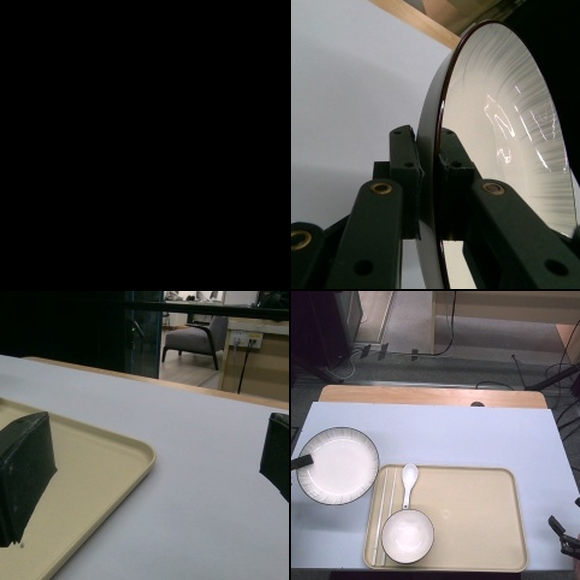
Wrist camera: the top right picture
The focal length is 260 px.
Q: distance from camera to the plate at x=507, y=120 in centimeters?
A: Approximately 20.2 centimeters.
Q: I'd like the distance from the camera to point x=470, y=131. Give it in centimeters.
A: Approximately 17.9 centimeters.
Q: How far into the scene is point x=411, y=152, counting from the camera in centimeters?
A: Approximately 9.0 centimeters.
